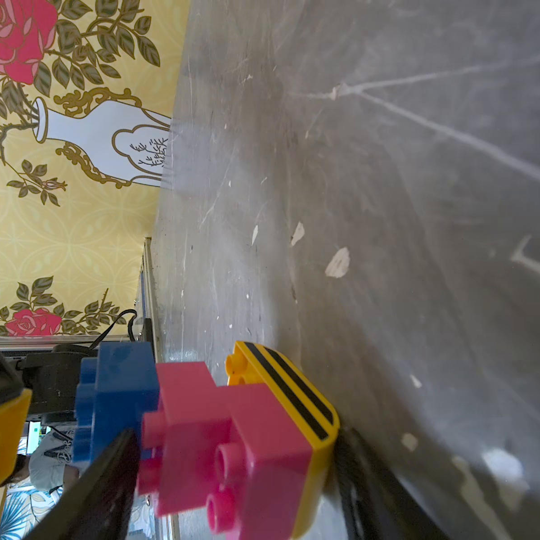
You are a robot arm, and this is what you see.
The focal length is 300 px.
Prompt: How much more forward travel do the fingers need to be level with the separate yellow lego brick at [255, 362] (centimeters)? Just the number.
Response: 2

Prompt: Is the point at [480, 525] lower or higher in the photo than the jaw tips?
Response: Lower

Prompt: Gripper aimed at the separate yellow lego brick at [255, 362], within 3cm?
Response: Yes

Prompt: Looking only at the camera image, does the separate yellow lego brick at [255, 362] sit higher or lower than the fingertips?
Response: Higher

